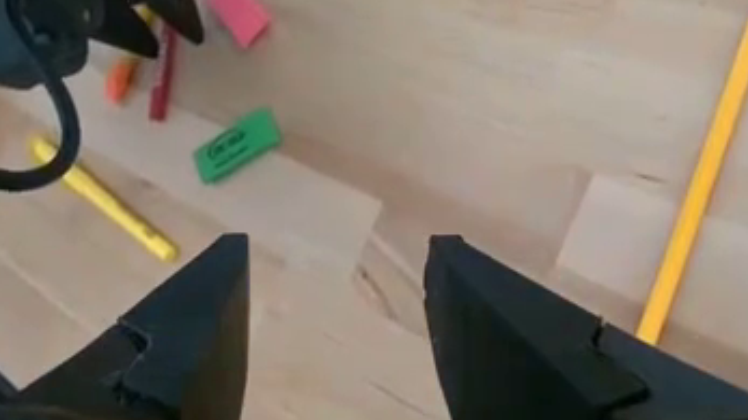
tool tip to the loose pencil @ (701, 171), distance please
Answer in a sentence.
Right now, the loose pencil @ (701, 171) is 8.3 in from the gripper tips.
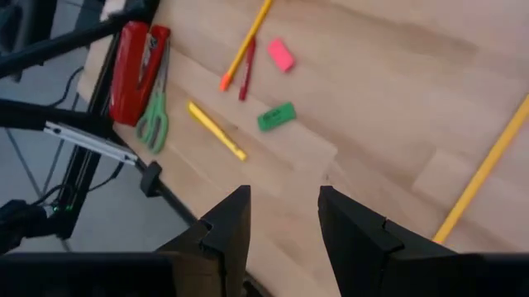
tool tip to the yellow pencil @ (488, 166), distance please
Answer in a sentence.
Right now, the yellow pencil @ (488, 166) is 8.3 in from the gripper tips.
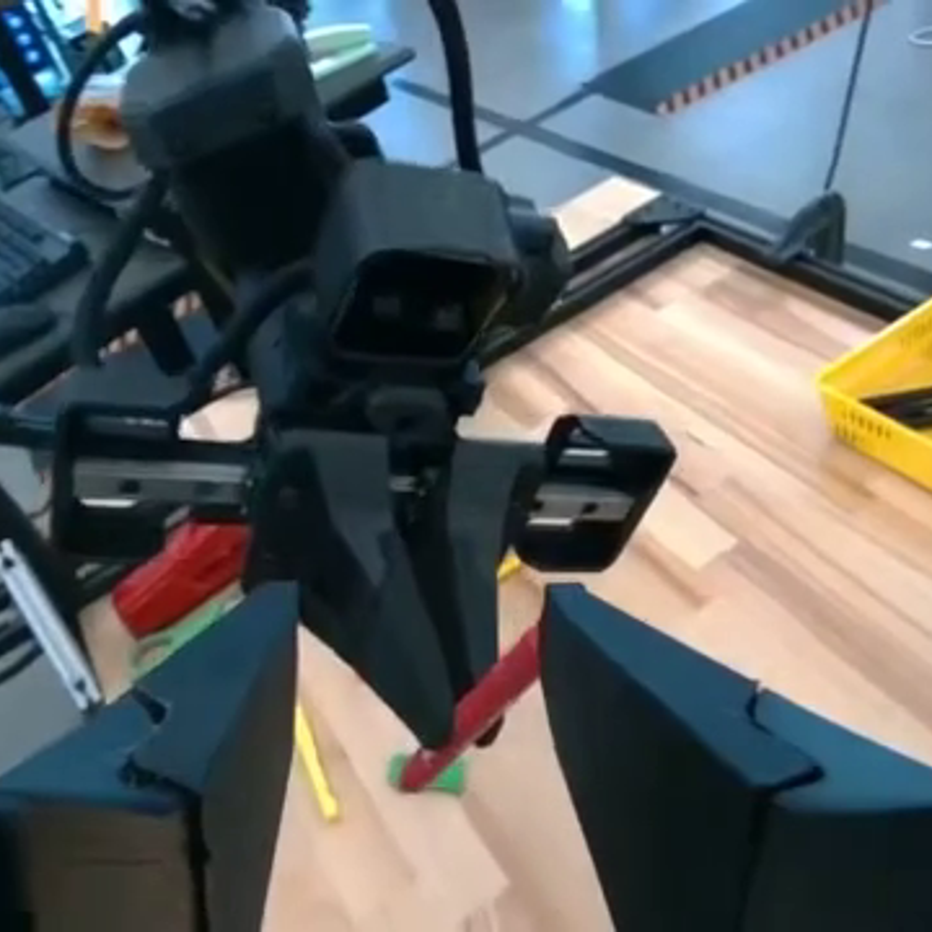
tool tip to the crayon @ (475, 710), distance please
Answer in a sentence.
Right now, the crayon @ (475, 710) is 3.0 in from the gripper tips.
